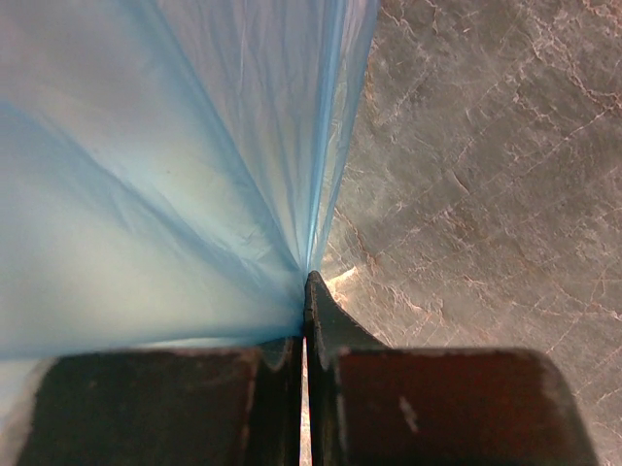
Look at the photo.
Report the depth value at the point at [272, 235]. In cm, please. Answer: 18.6 centimeters
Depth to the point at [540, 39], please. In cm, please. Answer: 13.1 centimeters
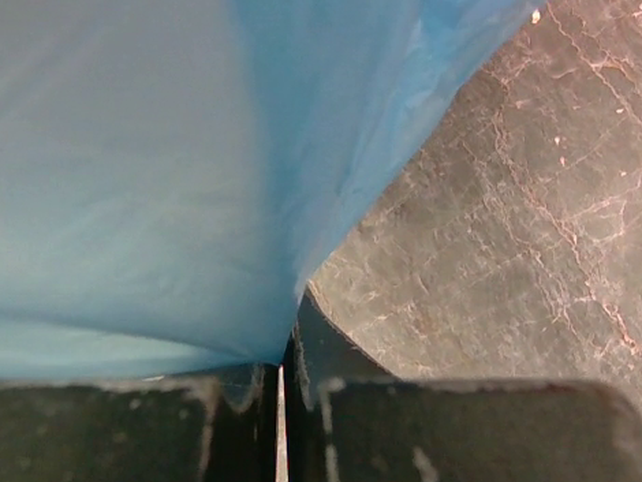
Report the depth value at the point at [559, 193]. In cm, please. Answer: 27.0 centimeters
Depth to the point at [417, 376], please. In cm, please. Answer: 27.5 centimeters
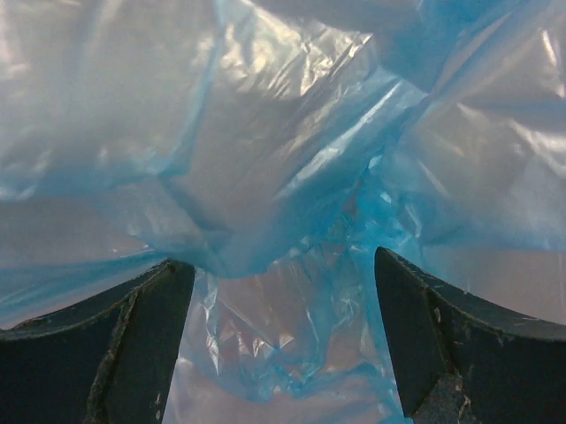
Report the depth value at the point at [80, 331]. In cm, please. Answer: 6.8 centimeters
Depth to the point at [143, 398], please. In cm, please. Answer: 9.7 centimeters
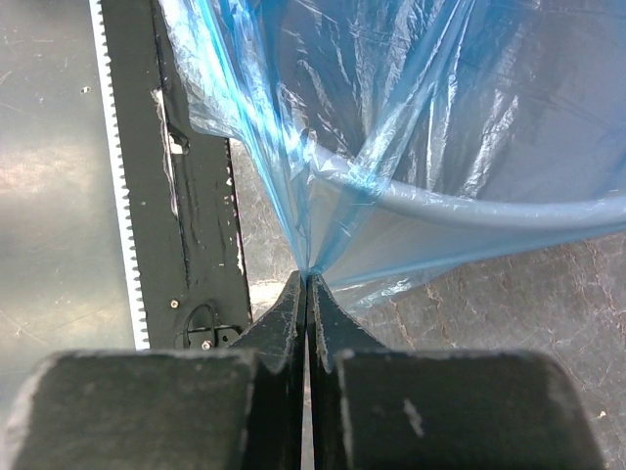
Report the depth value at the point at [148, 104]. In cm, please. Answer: 39.9 centimeters
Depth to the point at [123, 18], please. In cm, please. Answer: 40.0 centimeters
